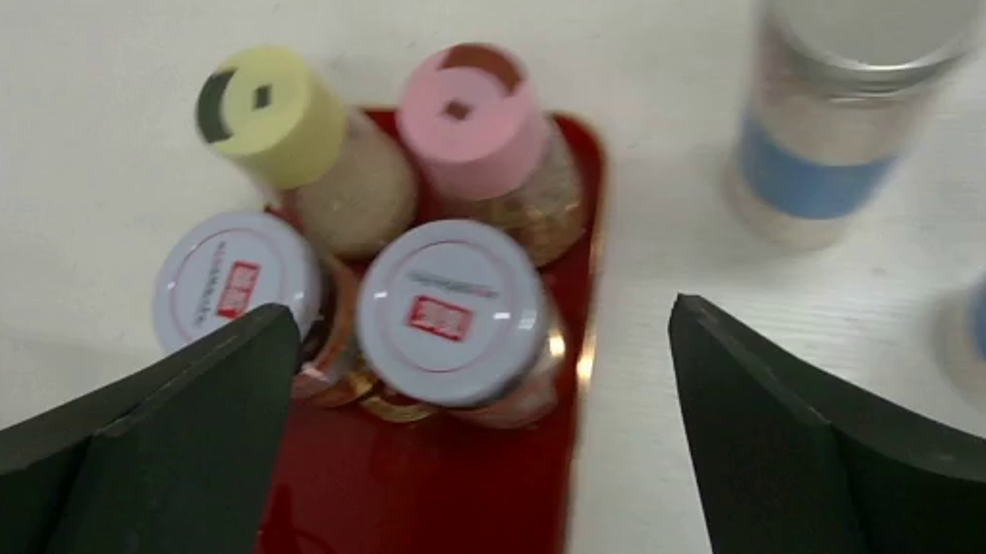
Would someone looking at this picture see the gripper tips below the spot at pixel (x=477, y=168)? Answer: Yes
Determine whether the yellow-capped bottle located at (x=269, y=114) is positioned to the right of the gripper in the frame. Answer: No
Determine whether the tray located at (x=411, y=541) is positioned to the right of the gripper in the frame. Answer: No
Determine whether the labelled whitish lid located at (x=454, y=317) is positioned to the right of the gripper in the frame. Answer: No
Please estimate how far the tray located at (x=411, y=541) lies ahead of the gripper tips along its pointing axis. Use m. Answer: 0.02
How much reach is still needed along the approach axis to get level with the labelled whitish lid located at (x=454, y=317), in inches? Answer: 2
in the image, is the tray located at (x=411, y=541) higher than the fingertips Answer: No
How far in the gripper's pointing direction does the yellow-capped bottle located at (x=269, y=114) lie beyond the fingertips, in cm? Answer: 13
